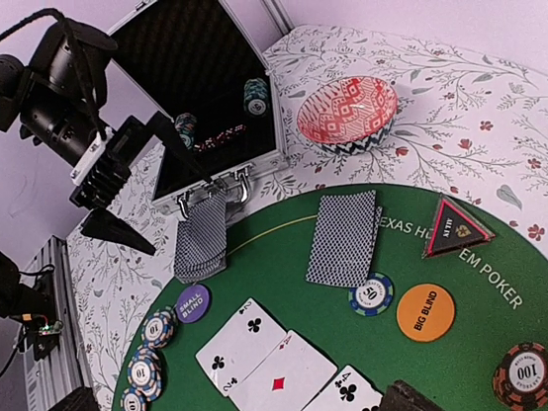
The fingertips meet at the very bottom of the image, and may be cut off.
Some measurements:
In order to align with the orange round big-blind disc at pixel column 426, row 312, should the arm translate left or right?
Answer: right
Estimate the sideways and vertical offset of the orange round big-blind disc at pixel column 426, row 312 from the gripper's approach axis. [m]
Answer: right by 0.151, down by 0.069
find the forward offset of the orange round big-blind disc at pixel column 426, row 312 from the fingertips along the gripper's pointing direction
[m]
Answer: 0.124
